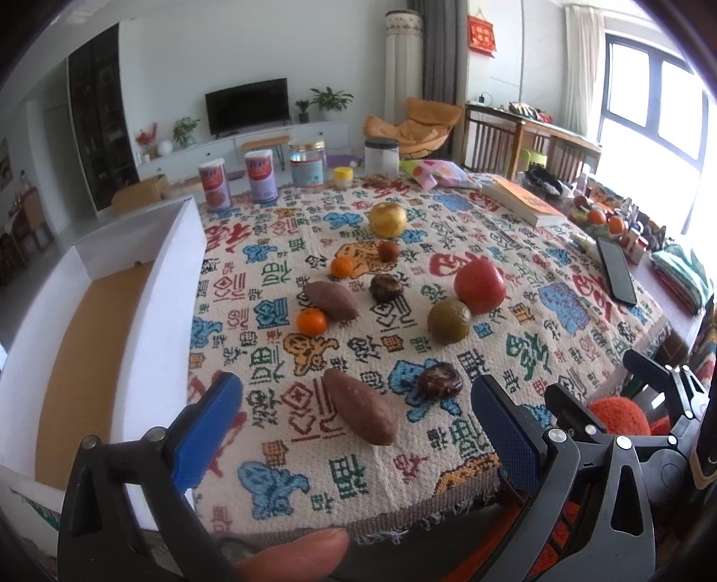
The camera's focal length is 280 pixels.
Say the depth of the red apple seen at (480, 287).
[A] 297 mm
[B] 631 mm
A
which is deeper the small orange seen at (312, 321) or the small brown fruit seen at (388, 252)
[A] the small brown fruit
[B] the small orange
A
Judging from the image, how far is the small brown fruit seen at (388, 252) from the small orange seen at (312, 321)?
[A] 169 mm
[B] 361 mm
A
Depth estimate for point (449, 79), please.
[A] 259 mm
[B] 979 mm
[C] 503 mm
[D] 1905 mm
D
